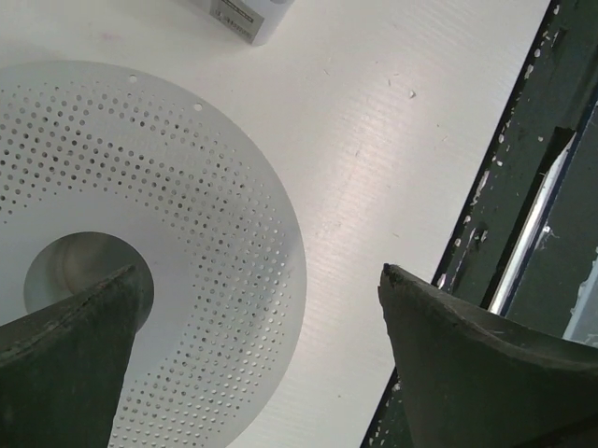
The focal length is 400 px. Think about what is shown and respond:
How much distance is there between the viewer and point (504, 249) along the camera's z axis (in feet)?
1.014

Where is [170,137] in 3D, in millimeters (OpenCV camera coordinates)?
(-57, -38, 174)

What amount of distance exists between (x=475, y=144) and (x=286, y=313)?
0.193 meters

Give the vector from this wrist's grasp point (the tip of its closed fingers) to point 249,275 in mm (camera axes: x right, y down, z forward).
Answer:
(-9, 6, 40)

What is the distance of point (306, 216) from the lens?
0.265 m

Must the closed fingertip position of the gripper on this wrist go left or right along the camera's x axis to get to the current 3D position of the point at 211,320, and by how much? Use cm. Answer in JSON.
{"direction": "left", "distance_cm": 2.7}

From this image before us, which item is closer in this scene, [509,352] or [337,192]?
[509,352]

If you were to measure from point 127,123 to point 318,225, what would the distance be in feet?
0.458

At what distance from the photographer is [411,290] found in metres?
0.121

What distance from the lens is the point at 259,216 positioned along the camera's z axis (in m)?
0.187

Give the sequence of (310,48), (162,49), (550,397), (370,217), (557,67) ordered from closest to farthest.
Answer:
(550,397) → (162,49) → (310,48) → (370,217) → (557,67)

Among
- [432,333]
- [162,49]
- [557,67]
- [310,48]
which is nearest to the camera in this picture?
[432,333]

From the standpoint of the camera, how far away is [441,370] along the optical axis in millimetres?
101

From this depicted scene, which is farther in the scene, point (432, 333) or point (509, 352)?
point (432, 333)

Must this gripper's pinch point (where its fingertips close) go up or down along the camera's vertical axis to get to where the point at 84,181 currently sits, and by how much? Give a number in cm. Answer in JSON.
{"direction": "up", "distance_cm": 3.7}

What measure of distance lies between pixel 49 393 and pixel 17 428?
0.011 m

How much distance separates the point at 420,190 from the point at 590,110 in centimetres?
15.2

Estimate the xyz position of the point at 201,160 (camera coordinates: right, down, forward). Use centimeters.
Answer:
(-4.4, -2.9, 17.7)

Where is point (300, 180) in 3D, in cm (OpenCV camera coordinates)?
(0.0, -2.8, 26.1)

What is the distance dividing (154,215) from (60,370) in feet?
0.317

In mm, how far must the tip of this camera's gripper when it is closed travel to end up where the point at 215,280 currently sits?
46

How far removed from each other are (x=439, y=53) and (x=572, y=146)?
0.419ft

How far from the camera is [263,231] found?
0.188 metres

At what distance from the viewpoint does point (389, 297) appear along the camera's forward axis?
0.140m

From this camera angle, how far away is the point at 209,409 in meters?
0.188

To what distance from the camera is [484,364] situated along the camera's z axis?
0.082m

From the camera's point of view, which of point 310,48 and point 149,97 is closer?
point 149,97
